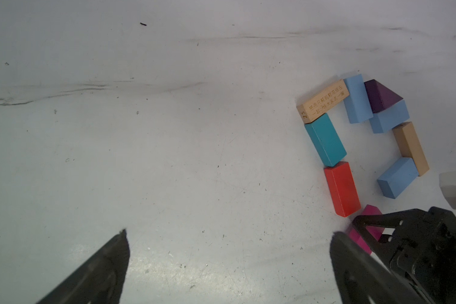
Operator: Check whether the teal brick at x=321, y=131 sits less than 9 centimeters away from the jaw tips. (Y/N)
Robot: N
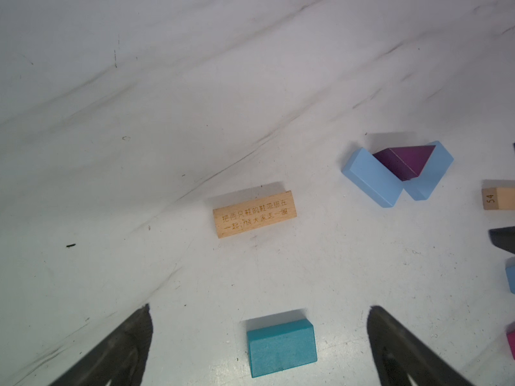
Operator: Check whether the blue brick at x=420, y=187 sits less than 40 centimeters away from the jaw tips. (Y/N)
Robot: Y
